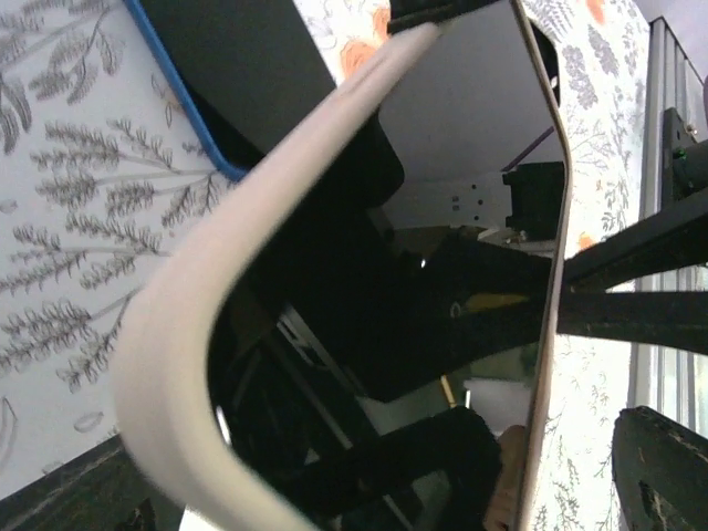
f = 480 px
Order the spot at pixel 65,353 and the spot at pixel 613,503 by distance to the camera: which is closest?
The spot at pixel 65,353.
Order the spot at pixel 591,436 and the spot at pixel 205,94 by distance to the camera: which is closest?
The spot at pixel 205,94.
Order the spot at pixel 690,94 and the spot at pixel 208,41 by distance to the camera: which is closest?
The spot at pixel 208,41.
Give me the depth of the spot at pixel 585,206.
35.1 centimeters.
